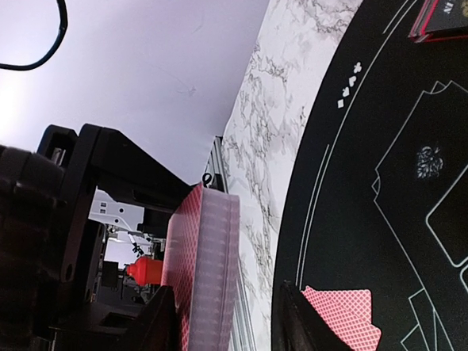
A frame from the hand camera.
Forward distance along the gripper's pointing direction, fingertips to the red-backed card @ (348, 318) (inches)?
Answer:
1.0 in
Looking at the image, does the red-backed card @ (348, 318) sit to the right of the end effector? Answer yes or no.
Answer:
Yes
